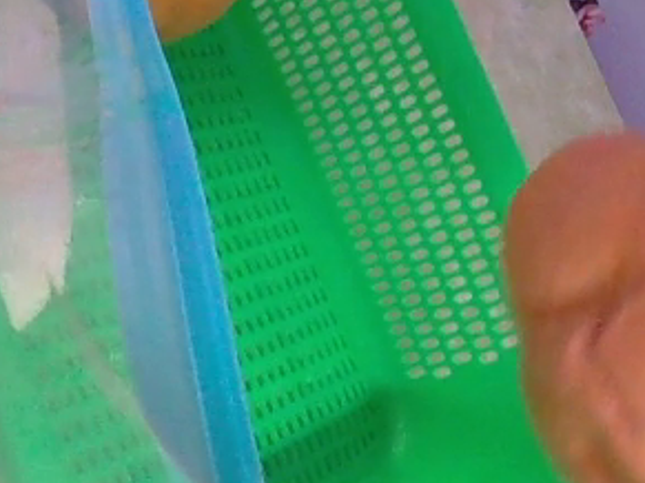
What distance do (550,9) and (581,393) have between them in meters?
0.595

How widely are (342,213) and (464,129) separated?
0.070 meters

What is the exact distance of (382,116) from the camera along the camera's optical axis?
0.407 meters

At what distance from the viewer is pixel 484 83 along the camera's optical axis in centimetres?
39.1

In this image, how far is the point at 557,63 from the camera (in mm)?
675

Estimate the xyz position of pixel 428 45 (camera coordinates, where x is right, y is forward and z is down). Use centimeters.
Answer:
(4.6, 39.2, -8.6)

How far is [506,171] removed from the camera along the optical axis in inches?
15.35

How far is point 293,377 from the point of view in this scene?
386mm

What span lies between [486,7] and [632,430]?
0.523 m

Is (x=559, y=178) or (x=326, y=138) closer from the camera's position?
(x=559, y=178)

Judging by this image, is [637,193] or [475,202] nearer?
[637,193]

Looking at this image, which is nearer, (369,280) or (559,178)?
(559,178)

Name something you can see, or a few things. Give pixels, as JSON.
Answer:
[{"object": "light-blue zipper", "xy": [169, 240]}]

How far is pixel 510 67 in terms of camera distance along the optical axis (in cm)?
62.5

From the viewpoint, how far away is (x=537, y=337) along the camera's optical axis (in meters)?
0.162

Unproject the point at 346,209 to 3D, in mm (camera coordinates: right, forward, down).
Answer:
(11, 421, -15)

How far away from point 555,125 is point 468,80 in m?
0.269

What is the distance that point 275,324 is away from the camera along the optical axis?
389 mm
